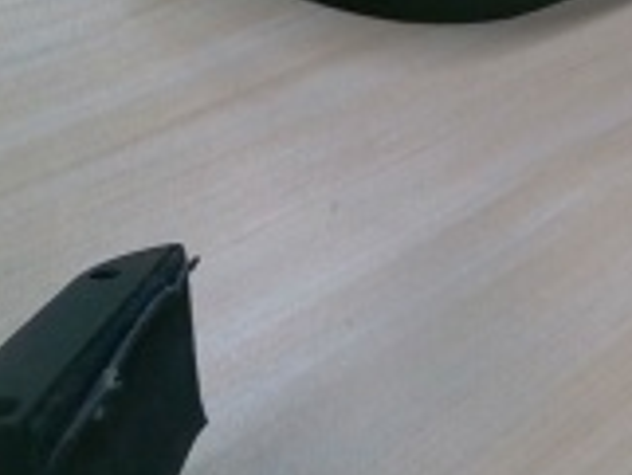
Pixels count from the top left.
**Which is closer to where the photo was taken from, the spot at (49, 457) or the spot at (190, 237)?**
the spot at (49, 457)

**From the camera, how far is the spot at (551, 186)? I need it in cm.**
18 centimeters

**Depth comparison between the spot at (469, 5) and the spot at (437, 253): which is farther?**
the spot at (469, 5)

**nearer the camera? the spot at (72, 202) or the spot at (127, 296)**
the spot at (127, 296)

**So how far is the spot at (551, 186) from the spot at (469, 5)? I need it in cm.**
5 centimeters

